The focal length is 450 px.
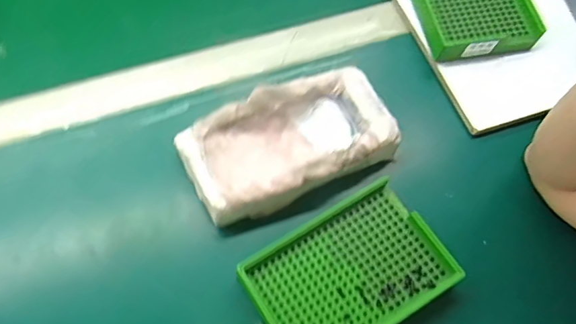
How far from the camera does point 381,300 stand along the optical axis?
1.094ft

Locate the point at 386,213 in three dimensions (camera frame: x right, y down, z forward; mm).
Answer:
(75, 41, 361)

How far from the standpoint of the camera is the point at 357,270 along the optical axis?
0.341 m

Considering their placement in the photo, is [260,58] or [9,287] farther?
[260,58]

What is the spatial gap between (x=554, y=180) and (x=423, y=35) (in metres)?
0.175

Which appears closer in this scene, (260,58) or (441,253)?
(441,253)

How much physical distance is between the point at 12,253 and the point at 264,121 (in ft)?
0.758

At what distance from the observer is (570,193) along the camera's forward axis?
13.48 inches

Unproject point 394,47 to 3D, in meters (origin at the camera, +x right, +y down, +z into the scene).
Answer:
(0.097, -0.106, 0.443)

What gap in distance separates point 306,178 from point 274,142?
49 millimetres

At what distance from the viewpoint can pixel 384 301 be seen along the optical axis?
1.094ft

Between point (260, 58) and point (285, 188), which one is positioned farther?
point (260, 58)

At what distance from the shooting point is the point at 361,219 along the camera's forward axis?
357mm

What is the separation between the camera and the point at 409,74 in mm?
443

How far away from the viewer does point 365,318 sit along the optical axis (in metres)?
0.327

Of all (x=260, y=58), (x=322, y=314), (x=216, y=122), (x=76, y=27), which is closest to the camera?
(x=322, y=314)

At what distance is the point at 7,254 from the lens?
0.339 meters

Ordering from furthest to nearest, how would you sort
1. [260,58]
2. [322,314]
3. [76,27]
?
[76,27]
[260,58]
[322,314]

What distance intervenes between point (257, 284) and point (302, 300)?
34 millimetres

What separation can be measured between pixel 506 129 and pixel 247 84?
0.224m

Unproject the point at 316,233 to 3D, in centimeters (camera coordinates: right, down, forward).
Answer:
(2.1, 5.5, 34.9)

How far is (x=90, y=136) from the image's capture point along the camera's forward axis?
0.386m

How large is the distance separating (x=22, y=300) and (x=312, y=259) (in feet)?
0.741
